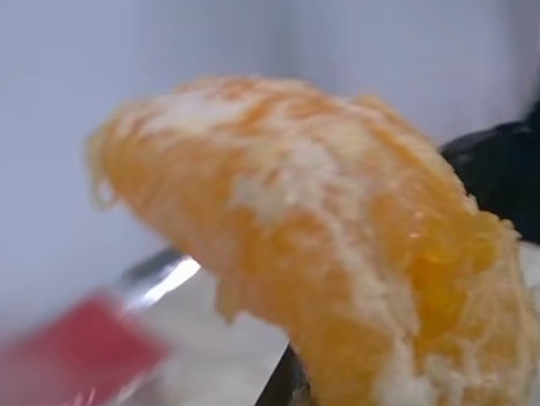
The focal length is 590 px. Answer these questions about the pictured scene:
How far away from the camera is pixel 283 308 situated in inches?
2.36

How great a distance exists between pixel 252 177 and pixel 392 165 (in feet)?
0.056

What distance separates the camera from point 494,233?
0.211 feet

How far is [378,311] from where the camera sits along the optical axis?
2.22 inches

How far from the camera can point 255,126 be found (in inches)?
2.85

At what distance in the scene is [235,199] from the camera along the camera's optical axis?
6.3 cm

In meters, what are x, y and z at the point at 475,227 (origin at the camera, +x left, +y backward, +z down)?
(-0.023, -0.064, 0.003)

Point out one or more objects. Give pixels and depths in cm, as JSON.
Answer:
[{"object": "segment", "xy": [342, 319], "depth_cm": 5.6}]

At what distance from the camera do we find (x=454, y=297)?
5.9 cm

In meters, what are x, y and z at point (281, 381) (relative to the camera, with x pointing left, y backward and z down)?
(-0.001, -0.066, 0.021)

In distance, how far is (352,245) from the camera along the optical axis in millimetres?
60

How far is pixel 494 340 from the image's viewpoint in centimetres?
5.8
